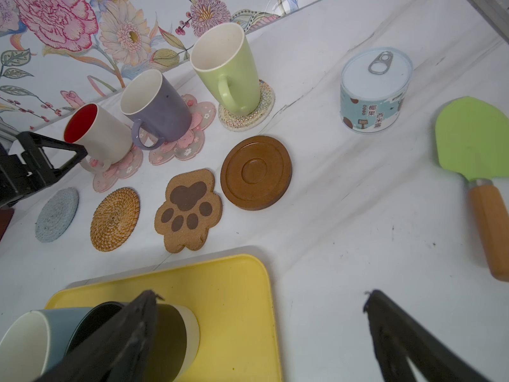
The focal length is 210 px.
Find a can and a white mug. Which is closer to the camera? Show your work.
Can: pixel (376, 73), depth ≈ 24.6 cm
White mug: pixel (94, 129), depth ≈ 37.0 cm
Compare the depths: 24.6 < 37.0
Closer to the camera: can
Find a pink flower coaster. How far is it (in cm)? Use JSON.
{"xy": [183, 149], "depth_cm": 38.8}
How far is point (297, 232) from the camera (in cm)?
26.8
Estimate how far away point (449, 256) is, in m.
0.21
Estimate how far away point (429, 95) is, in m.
0.28
